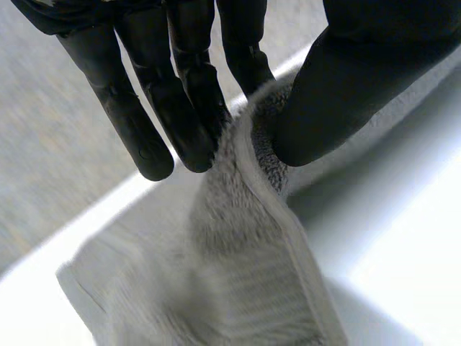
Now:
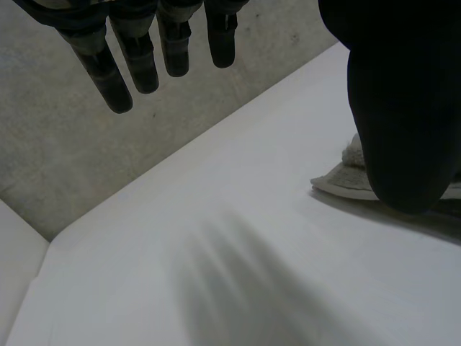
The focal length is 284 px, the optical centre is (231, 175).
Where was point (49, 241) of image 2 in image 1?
out of view
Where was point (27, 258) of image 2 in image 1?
out of view
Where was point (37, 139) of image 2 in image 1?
out of view
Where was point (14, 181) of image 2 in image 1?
out of view
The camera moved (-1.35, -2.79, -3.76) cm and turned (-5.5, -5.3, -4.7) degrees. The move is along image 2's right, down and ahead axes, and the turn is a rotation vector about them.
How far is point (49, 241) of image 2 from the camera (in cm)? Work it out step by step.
In image 1: out of view, so can't triangulate
Depth ≈ 63.0 cm
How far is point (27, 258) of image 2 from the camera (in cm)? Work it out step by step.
In image 1: out of view, so can't triangulate
Depth ≈ 51.2 cm
